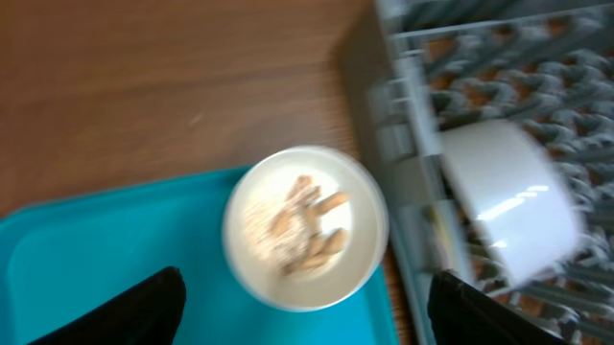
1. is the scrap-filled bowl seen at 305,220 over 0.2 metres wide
No.
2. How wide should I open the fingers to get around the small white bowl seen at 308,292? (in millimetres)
Approx. 123 millimetres.
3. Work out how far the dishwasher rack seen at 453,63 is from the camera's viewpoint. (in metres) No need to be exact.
Approx. 0.29 metres.
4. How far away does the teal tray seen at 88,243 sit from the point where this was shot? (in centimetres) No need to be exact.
Approx. 25 centimetres.
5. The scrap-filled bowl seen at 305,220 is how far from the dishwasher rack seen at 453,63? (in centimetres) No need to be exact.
Approx. 20 centimetres.
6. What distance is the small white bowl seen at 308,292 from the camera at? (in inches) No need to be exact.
Approx. 10 inches.
